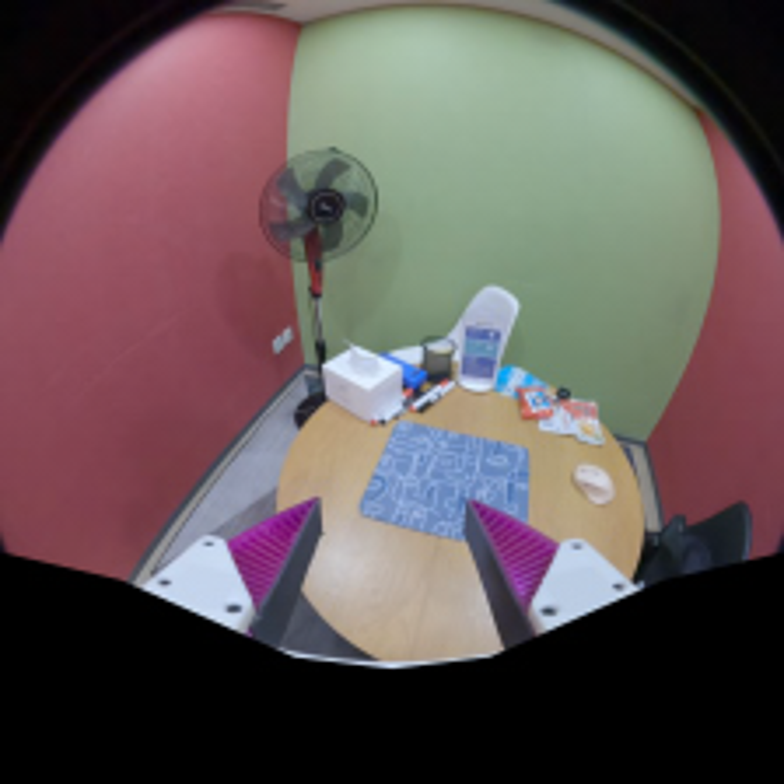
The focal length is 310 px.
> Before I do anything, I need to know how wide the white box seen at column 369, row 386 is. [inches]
6.7
